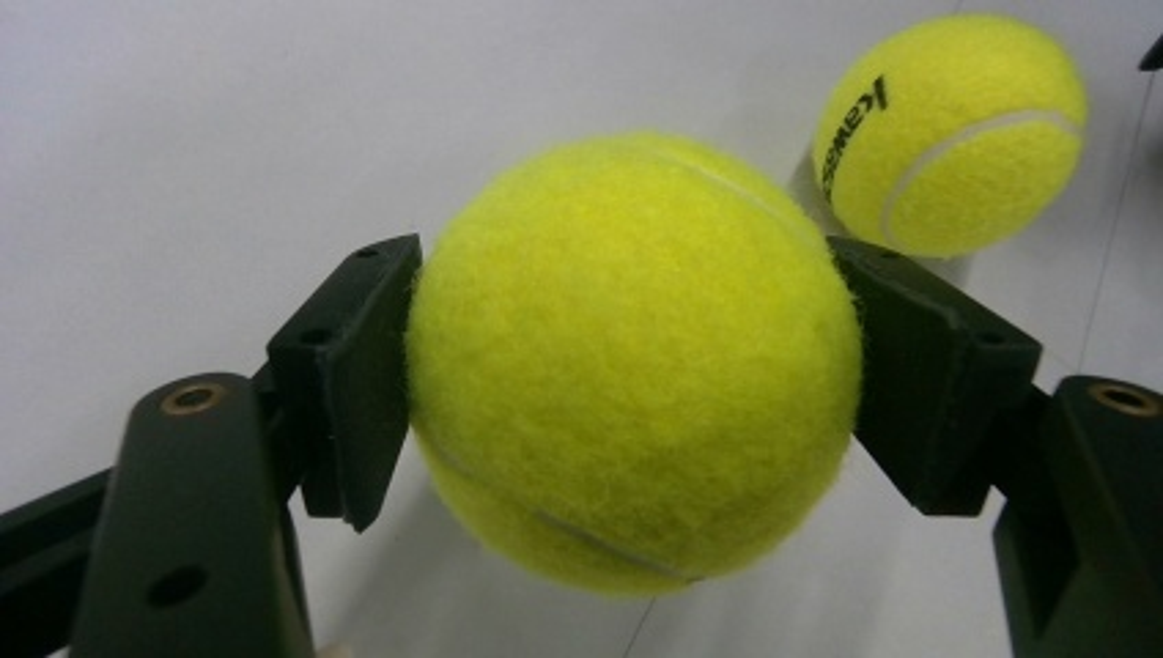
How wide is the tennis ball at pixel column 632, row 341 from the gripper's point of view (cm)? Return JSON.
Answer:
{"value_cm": 6.8}
